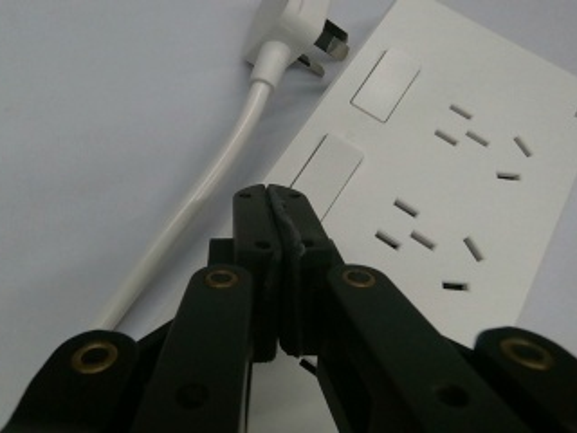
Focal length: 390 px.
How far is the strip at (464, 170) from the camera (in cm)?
12.6
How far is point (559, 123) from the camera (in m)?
0.137
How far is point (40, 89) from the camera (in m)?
0.157
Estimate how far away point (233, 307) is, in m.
0.066
